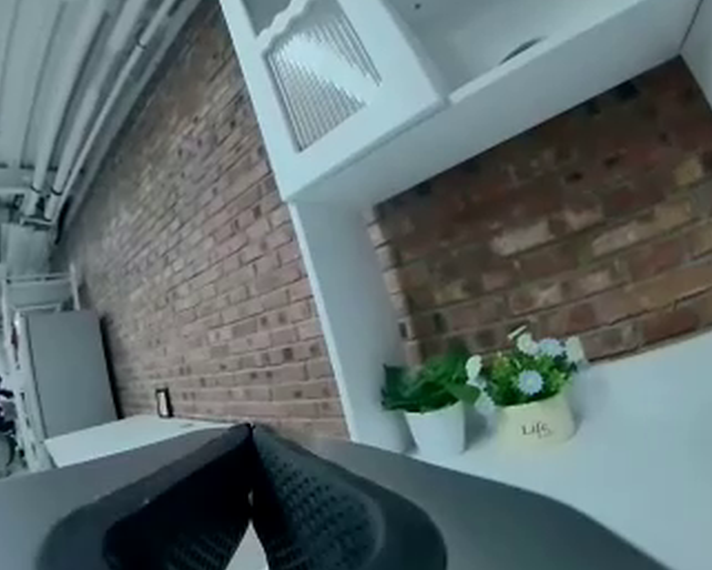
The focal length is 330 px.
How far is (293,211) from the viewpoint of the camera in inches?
22.28

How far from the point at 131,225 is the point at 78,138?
69.6 centimetres

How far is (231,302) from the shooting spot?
113.2cm

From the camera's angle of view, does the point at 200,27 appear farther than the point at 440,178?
Yes

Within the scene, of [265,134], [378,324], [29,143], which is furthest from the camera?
[29,143]

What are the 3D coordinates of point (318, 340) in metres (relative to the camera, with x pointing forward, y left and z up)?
(0.948, 0.103, -0.159)

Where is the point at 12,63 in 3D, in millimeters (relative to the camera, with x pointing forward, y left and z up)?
(1003, 1866, 1302)

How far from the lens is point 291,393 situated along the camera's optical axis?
1013 mm

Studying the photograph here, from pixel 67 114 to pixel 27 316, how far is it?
136.9 cm

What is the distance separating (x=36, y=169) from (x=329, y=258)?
2.325 metres

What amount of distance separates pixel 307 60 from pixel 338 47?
6.5 centimetres

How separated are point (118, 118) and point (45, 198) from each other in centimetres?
110.6

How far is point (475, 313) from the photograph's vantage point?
72.7 centimetres

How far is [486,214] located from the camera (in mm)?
695

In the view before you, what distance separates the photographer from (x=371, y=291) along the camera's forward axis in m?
0.690

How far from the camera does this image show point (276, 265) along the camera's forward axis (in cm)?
100.5

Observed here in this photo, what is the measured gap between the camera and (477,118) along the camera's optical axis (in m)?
0.481

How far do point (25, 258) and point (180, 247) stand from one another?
3.249 metres

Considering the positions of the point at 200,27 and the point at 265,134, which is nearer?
the point at 265,134

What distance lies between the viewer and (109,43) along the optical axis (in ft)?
3.362

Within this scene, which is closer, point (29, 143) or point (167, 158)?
point (167, 158)

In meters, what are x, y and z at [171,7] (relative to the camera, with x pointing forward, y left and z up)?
(1.071, 0.753, 1.279)

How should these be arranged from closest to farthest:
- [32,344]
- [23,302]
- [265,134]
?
[265,134]
[32,344]
[23,302]
